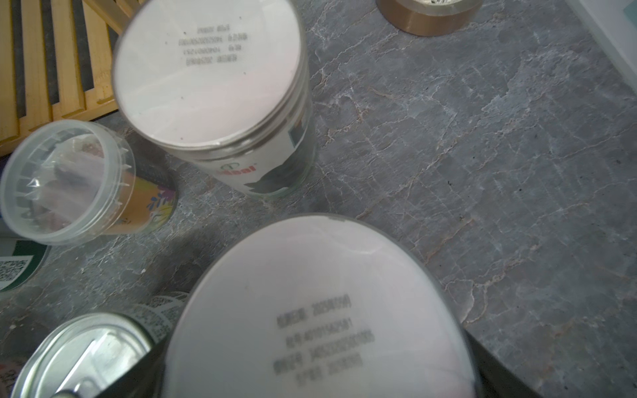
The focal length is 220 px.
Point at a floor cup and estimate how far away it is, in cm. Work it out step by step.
Pixel: (78, 188)
Edges: (88, 122), (88, 240)
Apparent size = 240 - 122 = 118 px
Actual size ≈ 6.5 cm
Distance = focal length · actual size / apparent size = 220 · 6.5 / 118 = 12.1 cm
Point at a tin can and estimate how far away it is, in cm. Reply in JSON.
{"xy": [91, 350], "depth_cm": 10.9}
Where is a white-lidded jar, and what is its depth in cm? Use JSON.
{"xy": [211, 72], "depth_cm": 9.5}
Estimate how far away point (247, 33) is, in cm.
9.8
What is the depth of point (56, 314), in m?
0.177
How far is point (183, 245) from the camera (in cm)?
18.1
